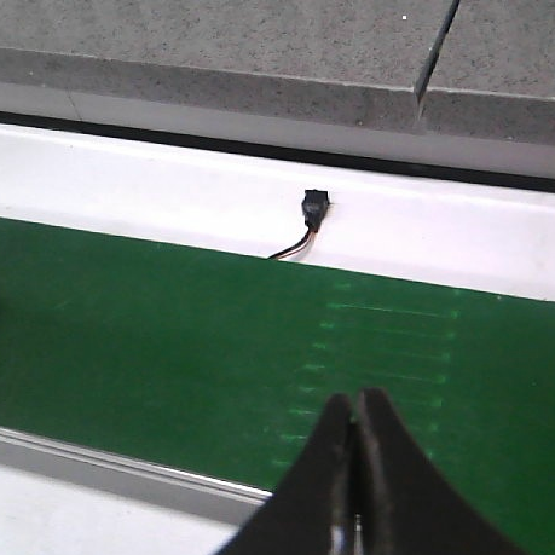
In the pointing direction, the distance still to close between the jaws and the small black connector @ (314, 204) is 39.2 centimeters.
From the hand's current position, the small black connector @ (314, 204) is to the left.
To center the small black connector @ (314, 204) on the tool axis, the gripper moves 3.6 centimeters to the left and 4.8 centimeters down.
